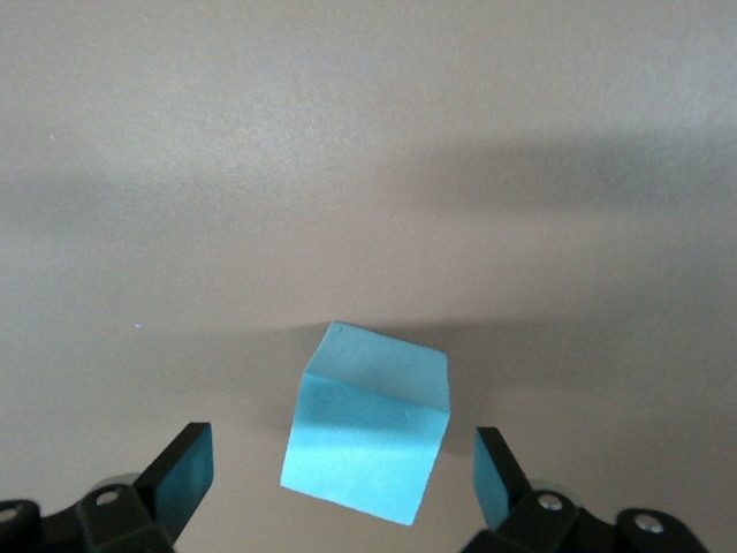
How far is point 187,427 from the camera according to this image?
14.3cm

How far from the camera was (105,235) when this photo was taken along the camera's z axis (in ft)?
0.769

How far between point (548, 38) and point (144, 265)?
0.223m

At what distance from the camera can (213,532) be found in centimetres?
28.2

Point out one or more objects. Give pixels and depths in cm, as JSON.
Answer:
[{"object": "light blue foam cube", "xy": [369, 427], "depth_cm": 18.2}]

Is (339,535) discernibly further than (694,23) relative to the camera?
Yes

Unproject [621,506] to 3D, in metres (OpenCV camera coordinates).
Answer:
(0.137, 0.124, 0.243)

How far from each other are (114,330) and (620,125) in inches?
10.88

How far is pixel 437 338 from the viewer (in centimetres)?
23.0

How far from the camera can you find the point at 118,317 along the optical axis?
24.7 cm

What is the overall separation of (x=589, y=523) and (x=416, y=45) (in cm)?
18.6

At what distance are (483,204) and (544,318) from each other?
0.065 metres

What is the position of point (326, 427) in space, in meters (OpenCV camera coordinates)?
(-0.019, 0.060, 0.184)

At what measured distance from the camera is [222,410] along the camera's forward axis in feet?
0.839

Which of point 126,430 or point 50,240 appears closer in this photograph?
point 50,240

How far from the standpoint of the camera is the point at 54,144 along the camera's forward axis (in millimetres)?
224

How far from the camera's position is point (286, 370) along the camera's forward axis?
245 millimetres
